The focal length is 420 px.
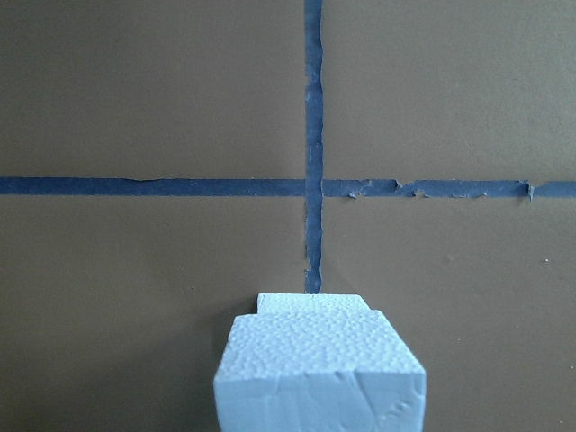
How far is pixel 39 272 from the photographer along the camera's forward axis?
23.4cm

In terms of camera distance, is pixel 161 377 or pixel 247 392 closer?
pixel 247 392

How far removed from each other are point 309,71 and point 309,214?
8.0 cm

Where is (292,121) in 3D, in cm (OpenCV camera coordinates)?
(0.2, -5.4, 23.4)

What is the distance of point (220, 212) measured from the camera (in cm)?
23.6

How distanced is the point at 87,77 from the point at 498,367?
29.0 centimetres

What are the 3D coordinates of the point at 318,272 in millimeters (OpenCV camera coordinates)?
(17, 31, 242)

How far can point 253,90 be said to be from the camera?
23.2 cm

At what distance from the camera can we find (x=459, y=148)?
0.241 meters

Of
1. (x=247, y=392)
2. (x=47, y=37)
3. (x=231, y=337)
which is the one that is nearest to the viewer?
(x=247, y=392)

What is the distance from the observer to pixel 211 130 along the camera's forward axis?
23.2 centimetres

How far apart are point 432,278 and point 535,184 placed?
82mm

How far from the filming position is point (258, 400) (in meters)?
0.127

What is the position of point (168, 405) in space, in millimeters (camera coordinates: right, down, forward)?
(-70, 109, 244)

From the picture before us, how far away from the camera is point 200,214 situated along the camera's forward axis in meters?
0.236

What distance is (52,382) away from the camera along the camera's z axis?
23.9cm

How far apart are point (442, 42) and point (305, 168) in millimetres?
104

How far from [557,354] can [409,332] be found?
3.71 inches

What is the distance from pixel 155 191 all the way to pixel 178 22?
92 millimetres

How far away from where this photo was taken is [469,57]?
236mm

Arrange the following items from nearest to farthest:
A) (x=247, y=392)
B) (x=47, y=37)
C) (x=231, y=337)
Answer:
(x=247, y=392) → (x=231, y=337) → (x=47, y=37)

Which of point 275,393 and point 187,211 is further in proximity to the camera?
point 187,211
